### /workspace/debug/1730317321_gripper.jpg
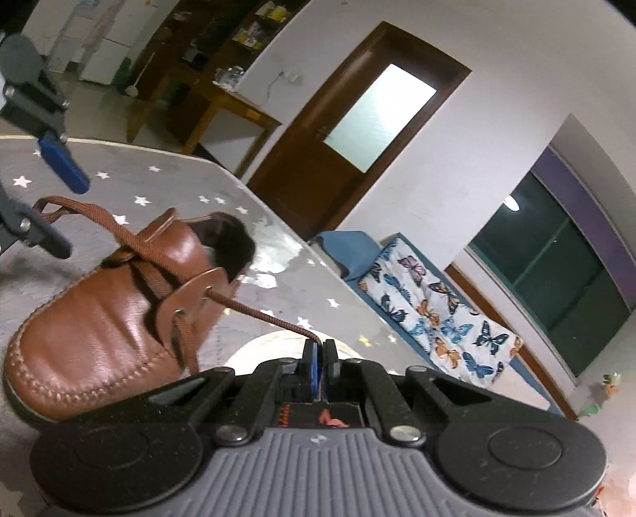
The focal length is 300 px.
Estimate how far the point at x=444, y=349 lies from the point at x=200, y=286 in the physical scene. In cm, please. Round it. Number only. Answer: 178
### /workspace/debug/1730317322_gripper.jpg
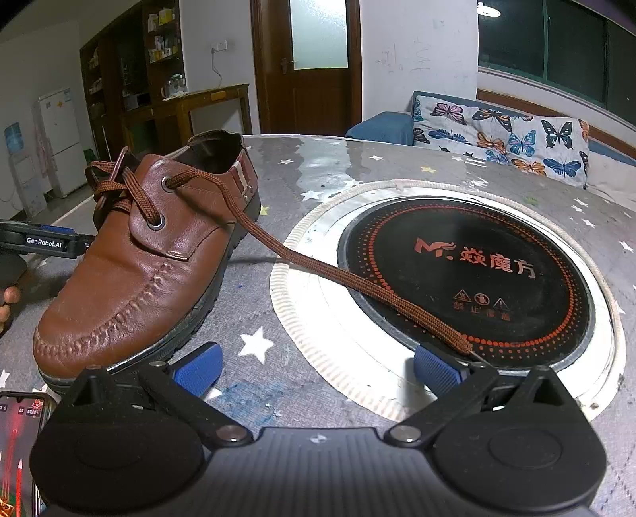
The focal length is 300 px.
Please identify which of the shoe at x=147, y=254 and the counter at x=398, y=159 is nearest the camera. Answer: shoe
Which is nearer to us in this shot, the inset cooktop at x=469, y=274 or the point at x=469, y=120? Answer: inset cooktop at x=469, y=274
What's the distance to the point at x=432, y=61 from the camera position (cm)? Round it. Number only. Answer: 144
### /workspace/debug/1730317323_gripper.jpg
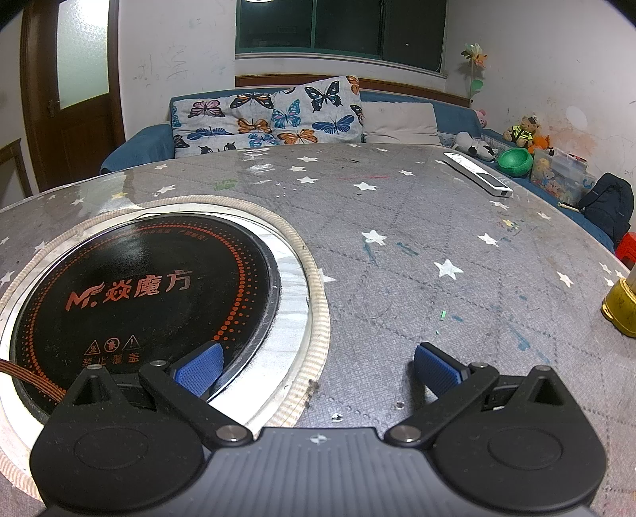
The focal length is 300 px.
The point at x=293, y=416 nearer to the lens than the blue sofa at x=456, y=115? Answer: yes
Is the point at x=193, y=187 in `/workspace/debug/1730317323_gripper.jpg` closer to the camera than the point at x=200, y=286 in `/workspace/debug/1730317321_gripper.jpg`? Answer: no
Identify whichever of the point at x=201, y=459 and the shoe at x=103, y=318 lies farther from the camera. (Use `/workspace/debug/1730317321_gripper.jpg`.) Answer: shoe at x=103, y=318
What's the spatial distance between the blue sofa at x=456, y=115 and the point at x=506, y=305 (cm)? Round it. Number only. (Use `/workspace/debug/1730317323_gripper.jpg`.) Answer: 235
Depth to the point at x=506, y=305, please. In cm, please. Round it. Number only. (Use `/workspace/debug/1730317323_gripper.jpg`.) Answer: 19
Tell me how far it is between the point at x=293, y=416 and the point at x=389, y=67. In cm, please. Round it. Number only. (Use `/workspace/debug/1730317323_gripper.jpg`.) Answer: 290
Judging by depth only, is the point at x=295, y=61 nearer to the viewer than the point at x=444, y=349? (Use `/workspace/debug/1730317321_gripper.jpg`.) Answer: no
